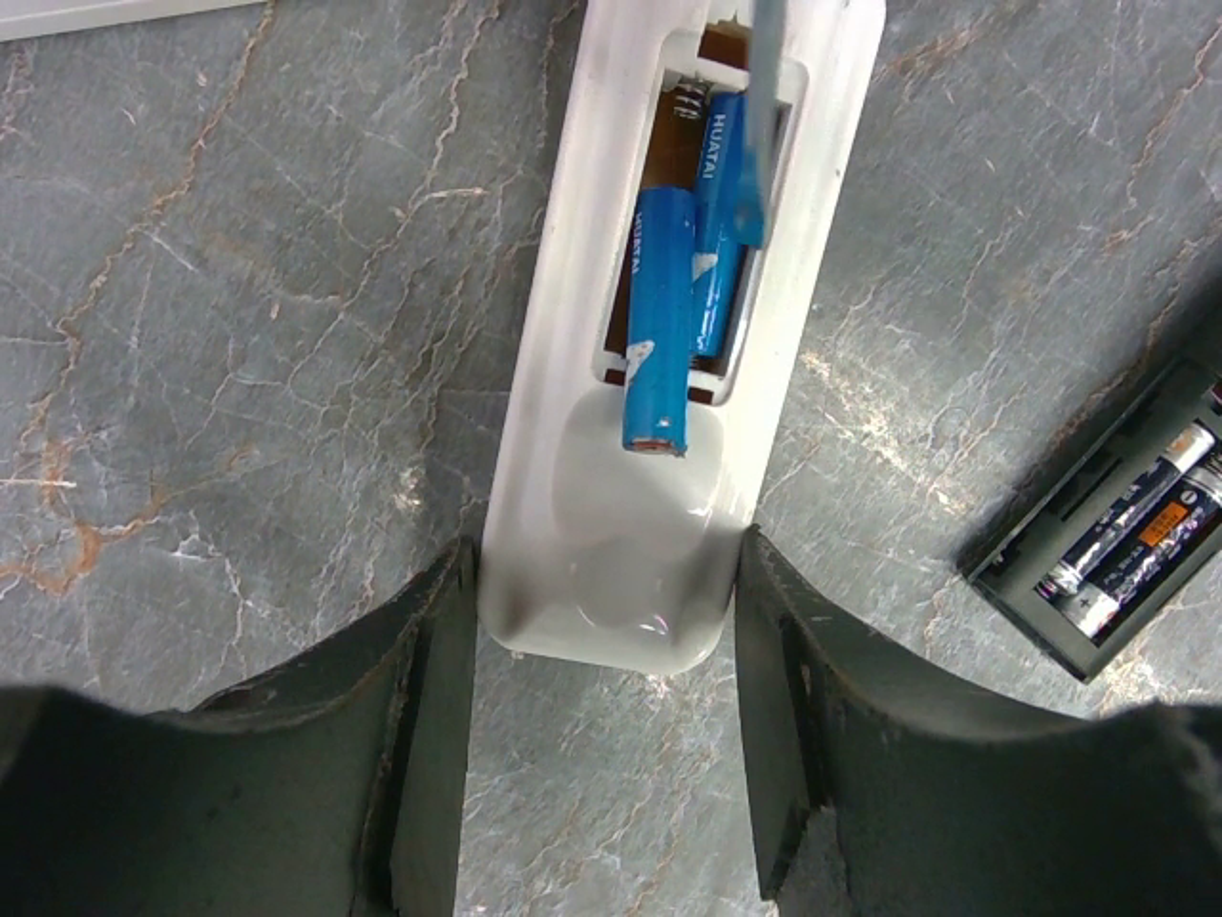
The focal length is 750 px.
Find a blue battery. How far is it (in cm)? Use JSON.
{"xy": [663, 220], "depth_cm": 12.1}
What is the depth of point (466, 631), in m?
0.118
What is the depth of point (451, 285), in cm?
14.1
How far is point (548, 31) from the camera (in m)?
0.134
